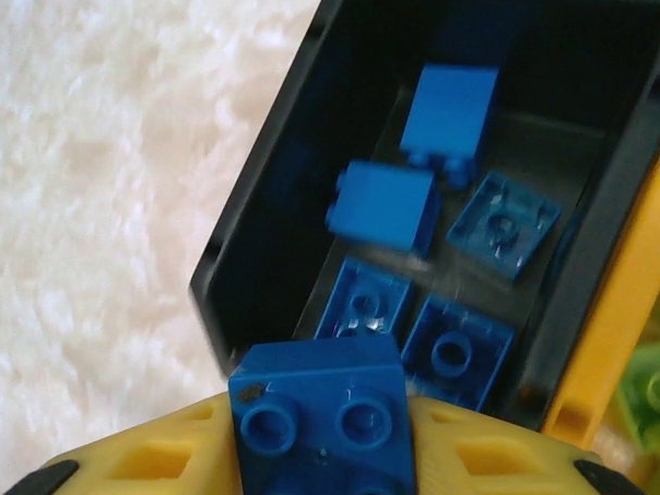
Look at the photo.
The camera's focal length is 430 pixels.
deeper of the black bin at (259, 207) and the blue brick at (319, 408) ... black bin
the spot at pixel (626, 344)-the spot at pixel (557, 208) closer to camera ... spot at pixel (626, 344)
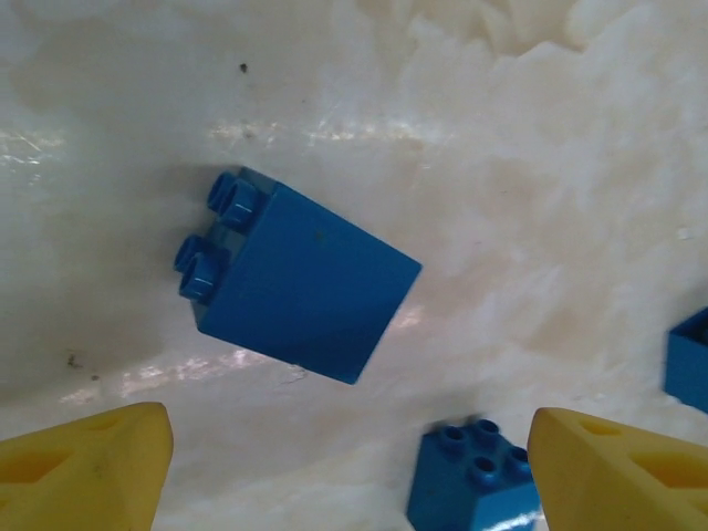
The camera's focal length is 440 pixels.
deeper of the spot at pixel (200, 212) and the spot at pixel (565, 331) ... spot at pixel (565, 331)
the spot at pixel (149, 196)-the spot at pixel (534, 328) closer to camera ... spot at pixel (149, 196)
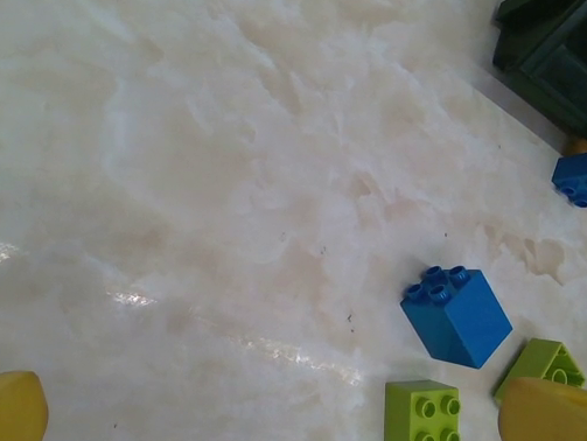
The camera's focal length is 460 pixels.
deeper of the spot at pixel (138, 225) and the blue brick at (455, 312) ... blue brick at (455, 312)
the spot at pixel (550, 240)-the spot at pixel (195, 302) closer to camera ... spot at pixel (195, 302)
